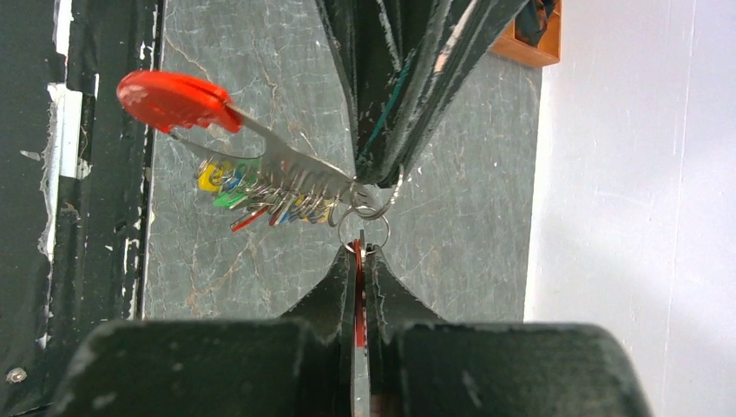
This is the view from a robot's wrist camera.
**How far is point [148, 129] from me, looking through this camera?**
13.2 inches.

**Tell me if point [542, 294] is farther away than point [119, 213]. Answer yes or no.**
Yes.

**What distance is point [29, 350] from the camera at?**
11.3 inches.

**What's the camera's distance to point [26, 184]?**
11.1 inches.

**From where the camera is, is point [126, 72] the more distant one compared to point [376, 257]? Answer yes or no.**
Yes.

